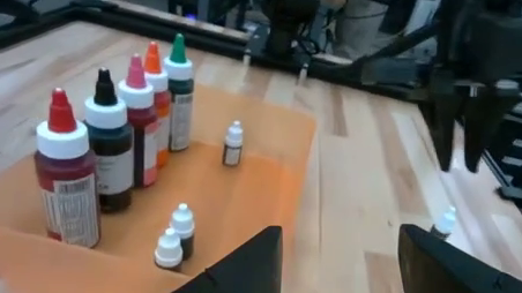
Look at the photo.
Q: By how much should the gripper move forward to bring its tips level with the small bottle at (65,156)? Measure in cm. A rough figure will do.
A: around 13 centimeters
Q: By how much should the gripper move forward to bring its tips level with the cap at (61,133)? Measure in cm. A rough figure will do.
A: around 13 centimeters
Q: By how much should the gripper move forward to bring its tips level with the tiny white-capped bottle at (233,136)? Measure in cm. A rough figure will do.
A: around 29 centimeters
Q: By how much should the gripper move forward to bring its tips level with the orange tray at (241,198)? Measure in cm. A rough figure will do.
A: around 25 centimeters
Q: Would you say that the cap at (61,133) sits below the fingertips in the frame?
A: no
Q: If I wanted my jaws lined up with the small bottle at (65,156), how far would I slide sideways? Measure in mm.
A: left: 163 millimeters
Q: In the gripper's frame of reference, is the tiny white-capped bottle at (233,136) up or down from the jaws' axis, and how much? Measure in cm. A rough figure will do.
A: down: 4 centimeters
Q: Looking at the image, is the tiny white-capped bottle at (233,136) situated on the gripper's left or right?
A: left
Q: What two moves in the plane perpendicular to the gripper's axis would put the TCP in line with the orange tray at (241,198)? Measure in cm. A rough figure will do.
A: left: 8 centimeters / down: 9 centimeters
